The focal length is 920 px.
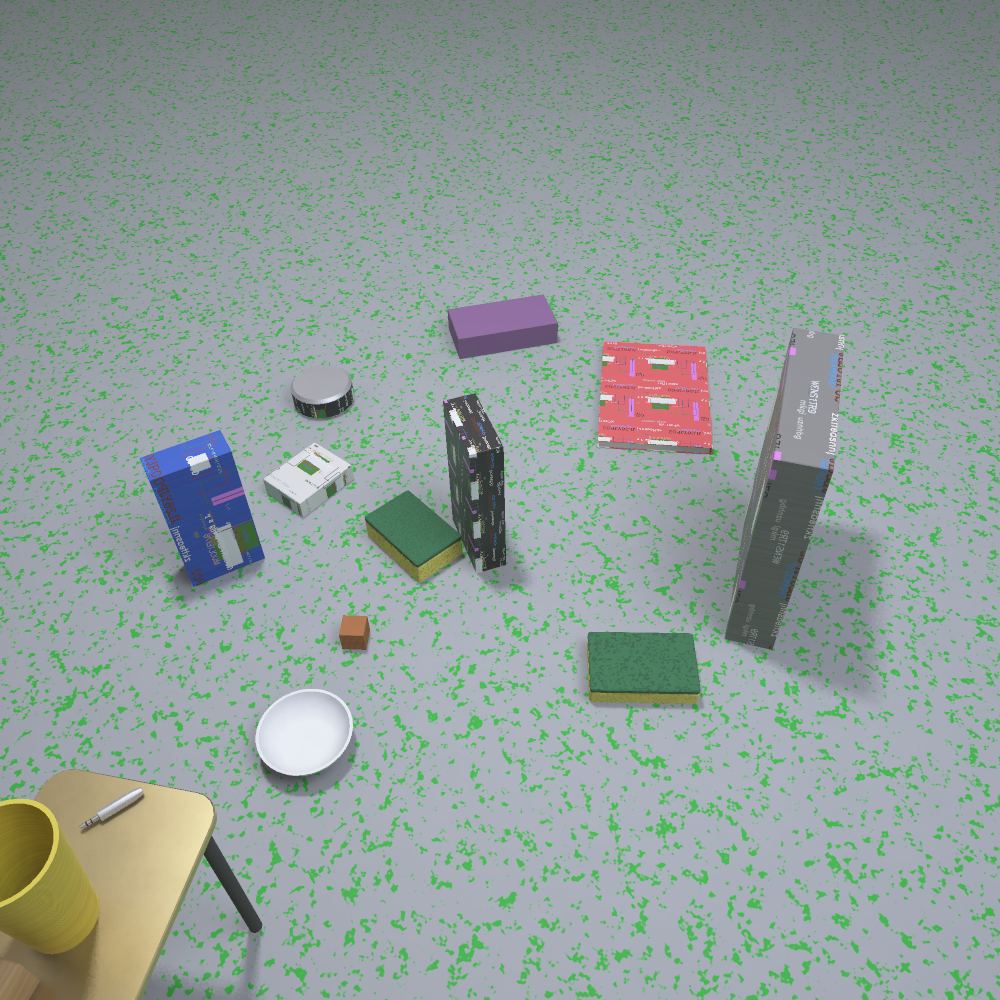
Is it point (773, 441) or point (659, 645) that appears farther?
point (659, 645)

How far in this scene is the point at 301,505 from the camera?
1.131m

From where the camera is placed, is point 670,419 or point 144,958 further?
point 670,419

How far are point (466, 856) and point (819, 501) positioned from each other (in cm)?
45.8

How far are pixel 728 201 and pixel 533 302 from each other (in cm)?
51.8

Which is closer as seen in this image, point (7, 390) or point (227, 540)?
point (227, 540)

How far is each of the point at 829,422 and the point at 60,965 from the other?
0.737 metres

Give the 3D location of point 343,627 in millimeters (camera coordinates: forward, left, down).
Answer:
(996, 170, 138)

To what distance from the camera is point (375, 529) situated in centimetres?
109.0

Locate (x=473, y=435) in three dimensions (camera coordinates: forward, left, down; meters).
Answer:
(0.959, 0.028, -0.067)

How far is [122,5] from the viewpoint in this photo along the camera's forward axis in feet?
8.043

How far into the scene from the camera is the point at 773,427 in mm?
918

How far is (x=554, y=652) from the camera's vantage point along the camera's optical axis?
3.282ft

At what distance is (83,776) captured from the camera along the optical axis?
0.682 m

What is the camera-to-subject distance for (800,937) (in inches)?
31.21

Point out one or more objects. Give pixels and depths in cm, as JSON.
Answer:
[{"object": "bowl", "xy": [304, 732], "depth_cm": 93.4}]

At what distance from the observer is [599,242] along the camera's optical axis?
5.188ft

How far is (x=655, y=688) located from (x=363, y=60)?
1.797 metres
